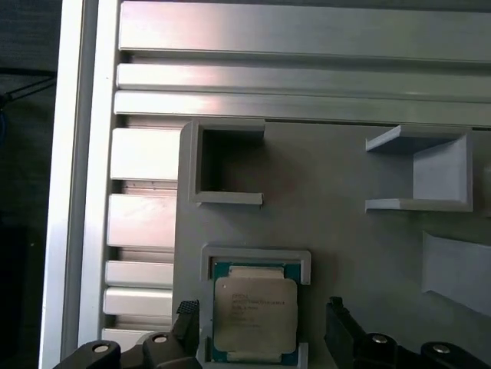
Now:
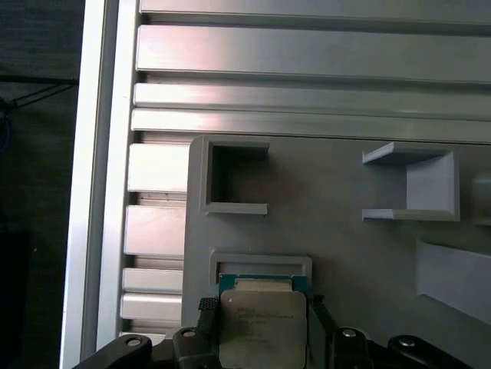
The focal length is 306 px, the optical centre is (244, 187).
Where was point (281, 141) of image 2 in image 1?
[277, 125]
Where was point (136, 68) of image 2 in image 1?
[119, 47]
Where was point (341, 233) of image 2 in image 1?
[341, 225]
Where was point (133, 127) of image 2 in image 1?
[116, 111]
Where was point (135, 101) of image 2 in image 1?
[118, 83]
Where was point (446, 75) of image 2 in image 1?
[456, 55]
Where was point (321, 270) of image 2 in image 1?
[319, 266]
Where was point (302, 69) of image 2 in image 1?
[300, 48]
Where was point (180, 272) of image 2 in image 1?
[169, 265]
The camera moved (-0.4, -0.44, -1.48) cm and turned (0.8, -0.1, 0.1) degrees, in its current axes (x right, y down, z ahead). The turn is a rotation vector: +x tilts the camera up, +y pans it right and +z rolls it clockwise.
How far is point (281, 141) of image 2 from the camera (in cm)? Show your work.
In image 1: (277, 125)
Lens distortion: small
With the camera's turn undone = (277, 125) rotated by (-0.8, 0.1, -0.1) degrees = (277, 129)
Parallax in y = 129 - 141 = -12 px
Pixels from centre = 129 - 187 = -58 px
Depth = (focal length · move down - pixels from centre · move ahead) / parallax = (306 · (-0.44) - (-58) · (-1.48)) / (-12) = (-134.64 - 85.84) / (-12) = -220.48 / (-12) = 18.4 cm
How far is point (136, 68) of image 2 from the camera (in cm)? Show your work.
In image 1: (119, 47)
Lens distortion: small
With the camera's turn undone = (119, 47) rotated by (-0.8, 0.1, -0.1) degrees = (120, 52)
Parallax in x = 120 - 136 = -16 px
Pixels from centre = 120 - 244 = -124 px
Depth = (focal length · move right - pixels from centre · move ahead) / parallax = (306 · (-0.4) - (-124) · (-1.48)) / (-16) = (-122.4 - 183.52) / (-16) = -305.92 / (-16) = 19.1 cm
